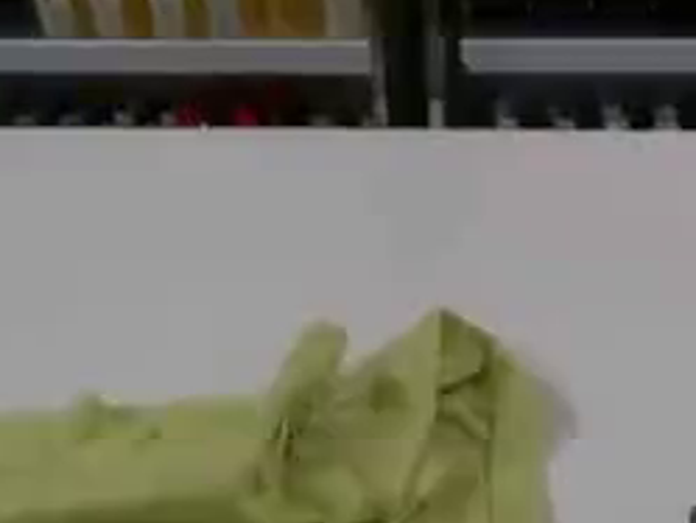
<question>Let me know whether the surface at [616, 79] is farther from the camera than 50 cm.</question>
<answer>Yes.</answer>
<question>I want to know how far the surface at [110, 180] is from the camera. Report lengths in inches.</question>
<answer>Its depth is about 24.9 in.</answer>
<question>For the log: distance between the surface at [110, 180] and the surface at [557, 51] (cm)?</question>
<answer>~65.5 cm</answer>
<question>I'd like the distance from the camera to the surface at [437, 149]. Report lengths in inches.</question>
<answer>25.3 in from the camera.</answer>
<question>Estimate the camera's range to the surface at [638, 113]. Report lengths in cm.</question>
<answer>Somewhere near 126.9 cm.</answer>
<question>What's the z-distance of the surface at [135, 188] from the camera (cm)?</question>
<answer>The surface at [135, 188] sits about 62.0 cm away.</answer>
